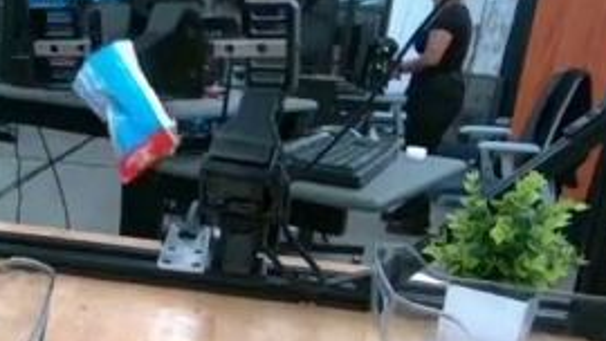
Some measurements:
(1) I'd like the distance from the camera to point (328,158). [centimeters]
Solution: Roughly 120.8 cm from the viewpoint.
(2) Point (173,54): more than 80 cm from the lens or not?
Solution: no
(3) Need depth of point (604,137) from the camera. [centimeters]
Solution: Somewhere near 79.3 cm.
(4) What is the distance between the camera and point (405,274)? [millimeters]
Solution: Close to 680 mm.
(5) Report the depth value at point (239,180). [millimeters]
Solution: Depth: 742 mm.
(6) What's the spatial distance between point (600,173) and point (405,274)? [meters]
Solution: About 0.251 m.
